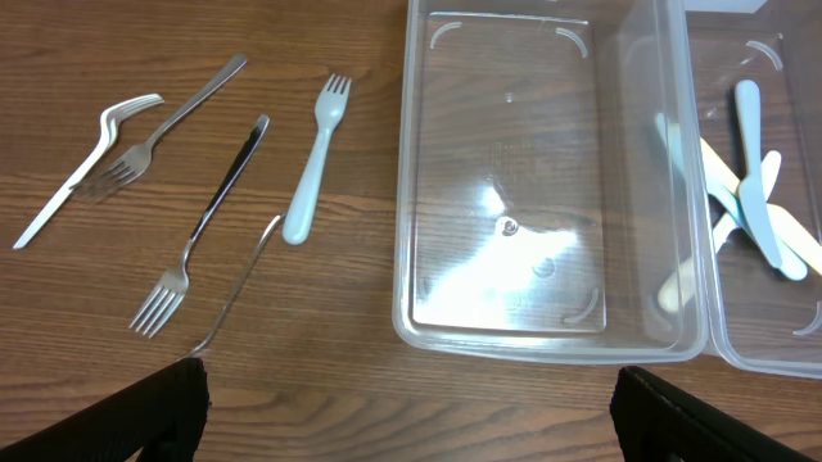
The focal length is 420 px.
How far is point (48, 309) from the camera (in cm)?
32.9
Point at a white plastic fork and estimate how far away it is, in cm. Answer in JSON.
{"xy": [329, 109], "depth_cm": 36.7}
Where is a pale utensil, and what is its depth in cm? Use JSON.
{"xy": [123, 109], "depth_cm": 36.2}
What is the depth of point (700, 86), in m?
0.386
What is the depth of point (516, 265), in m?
0.346
